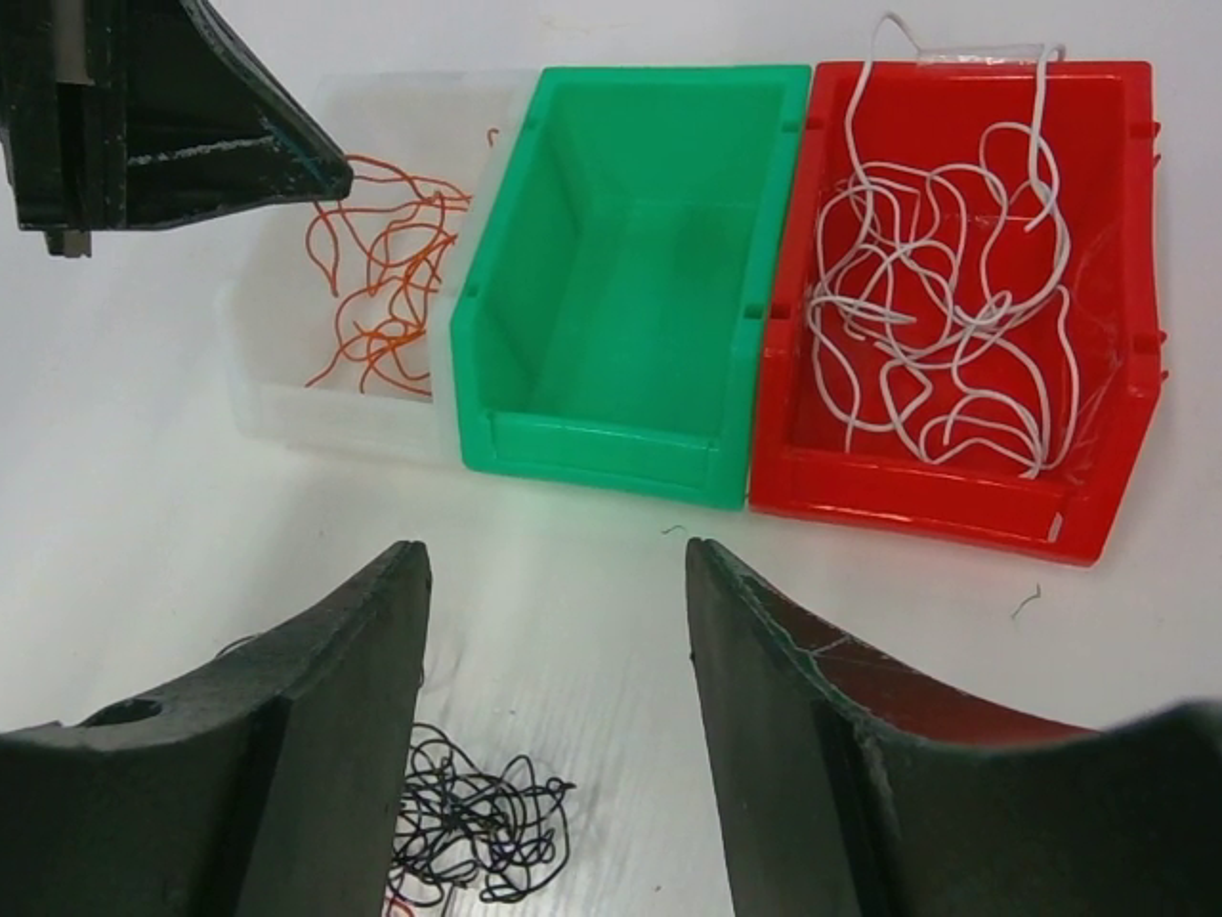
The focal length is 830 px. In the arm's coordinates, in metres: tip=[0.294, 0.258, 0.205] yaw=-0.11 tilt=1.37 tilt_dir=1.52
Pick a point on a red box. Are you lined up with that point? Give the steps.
Red box: at (927, 109)
Where the gripper would land if lowered vertically: (687, 726)
Error right in the picture ≈ 0.120 m
Error up in the picture ≈ 0.222 m
Picture right, in the arm's axes = (cos(yaw), sin(yaw)) = (cos(-0.11), sin(-0.11)) = (0.994, -0.110)
Picture up, in the arm's axes = (-sin(yaw), cos(yaw)) = (0.110, 0.994)
Move = error right * picture right + error up * picture up = 0.120 * (0.994, -0.110) + 0.222 * (0.110, 0.994) = (0.144, 0.207) m
Goal = tip + move = (0.294, 0.258) + (0.144, 0.207) = (0.438, 0.465) m
Length of the move = sqrt(0.144^2 + 0.207^2) = 0.252 m
Lined up (within 0.02 m)? 0.252 >= 0.02, so no
